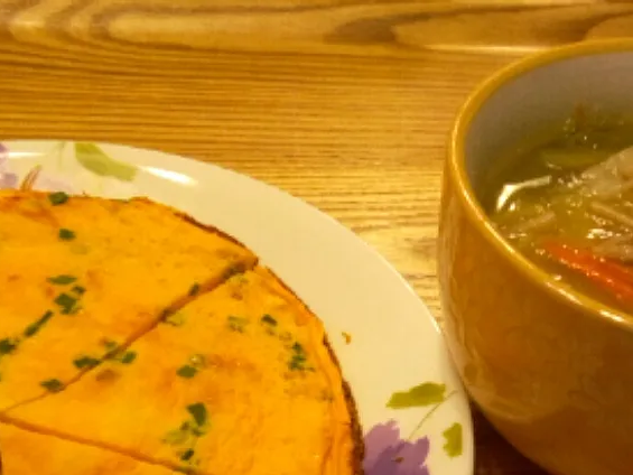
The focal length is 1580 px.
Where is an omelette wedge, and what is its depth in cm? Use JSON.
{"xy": [223, 399], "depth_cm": 46.3}
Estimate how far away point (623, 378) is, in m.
0.40
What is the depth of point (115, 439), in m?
0.45
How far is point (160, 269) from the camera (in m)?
0.50
